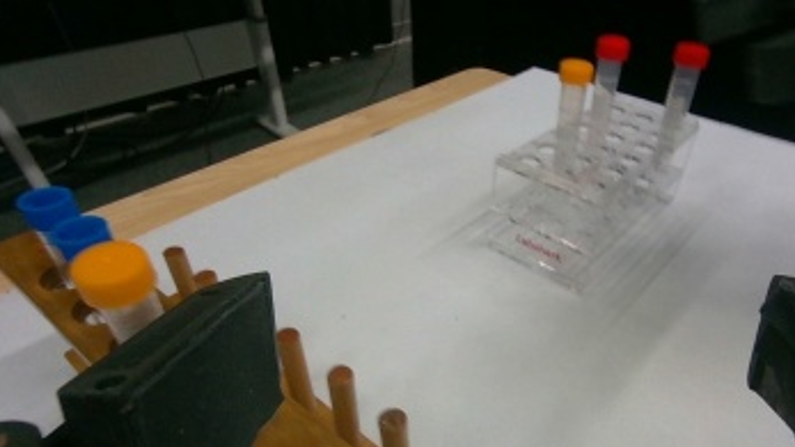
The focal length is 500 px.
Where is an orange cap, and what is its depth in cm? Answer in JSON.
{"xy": [111, 269], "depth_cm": 15.1}
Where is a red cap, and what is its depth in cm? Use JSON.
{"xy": [615, 42], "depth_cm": 34.7}
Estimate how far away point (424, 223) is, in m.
0.390
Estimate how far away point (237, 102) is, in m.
2.009
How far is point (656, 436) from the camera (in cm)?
25.4
